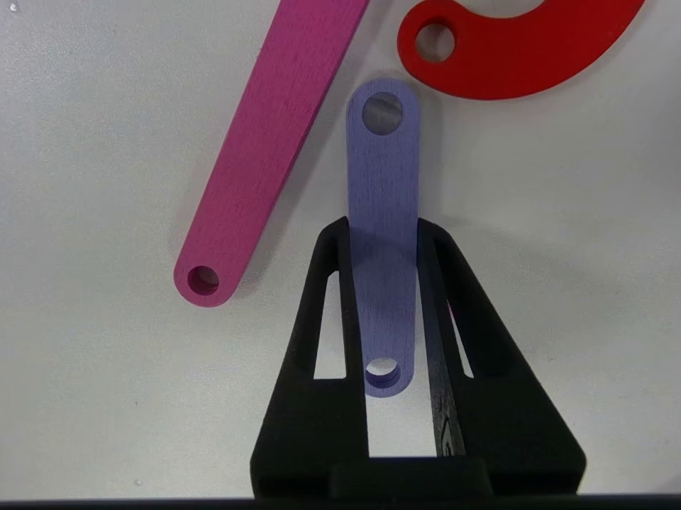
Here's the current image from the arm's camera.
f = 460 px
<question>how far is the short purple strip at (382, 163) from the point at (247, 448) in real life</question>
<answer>11.0 cm</answer>
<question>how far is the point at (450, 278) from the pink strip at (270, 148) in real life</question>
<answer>5.7 cm</answer>
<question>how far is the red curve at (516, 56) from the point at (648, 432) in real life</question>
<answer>12.8 cm</answer>
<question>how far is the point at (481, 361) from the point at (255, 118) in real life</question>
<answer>8.0 cm</answer>
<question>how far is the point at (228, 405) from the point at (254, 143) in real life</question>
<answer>8.7 cm</answer>
